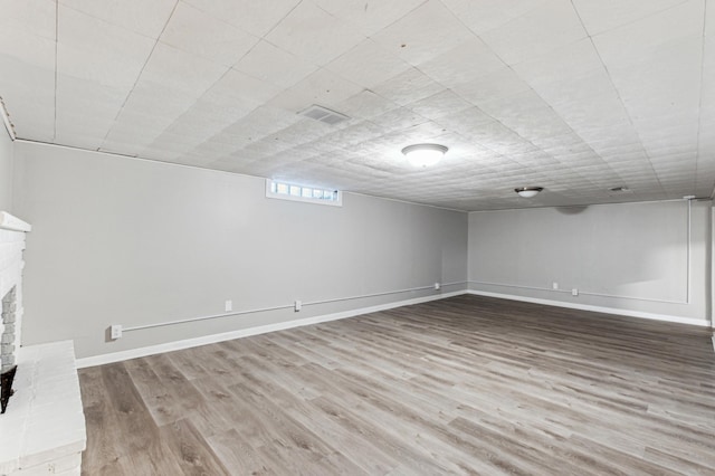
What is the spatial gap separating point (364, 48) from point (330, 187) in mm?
3890

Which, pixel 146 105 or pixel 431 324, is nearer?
pixel 146 105

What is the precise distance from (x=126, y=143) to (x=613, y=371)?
5.57 meters

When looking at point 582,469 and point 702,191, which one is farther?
point 702,191

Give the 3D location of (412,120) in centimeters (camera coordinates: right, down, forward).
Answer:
(43, -91, 255)

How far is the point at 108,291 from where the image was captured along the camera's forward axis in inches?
142

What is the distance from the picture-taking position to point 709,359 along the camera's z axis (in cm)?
401

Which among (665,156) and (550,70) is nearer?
(550,70)

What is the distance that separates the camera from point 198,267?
14.0ft

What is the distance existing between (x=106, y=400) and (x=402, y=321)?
4.20m

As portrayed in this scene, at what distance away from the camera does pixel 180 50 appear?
1675 millimetres

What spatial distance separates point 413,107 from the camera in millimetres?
2330

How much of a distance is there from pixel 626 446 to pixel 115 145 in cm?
496

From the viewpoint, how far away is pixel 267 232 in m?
4.95

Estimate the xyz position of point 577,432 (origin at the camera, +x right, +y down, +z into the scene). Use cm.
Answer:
(157, 140, 238)

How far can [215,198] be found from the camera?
4.42 metres

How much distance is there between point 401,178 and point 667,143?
9.11ft

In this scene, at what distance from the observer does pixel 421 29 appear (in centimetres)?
149

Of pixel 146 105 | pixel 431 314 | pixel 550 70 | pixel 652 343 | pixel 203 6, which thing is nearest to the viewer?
pixel 203 6

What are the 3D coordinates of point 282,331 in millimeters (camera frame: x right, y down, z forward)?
(-1126, 1393, 4957)

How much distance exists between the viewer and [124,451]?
2.09 m

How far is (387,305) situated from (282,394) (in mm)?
4122

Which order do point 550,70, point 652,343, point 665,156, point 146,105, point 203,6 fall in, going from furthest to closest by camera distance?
point 652,343 > point 665,156 > point 146,105 > point 550,70 > point 203,6
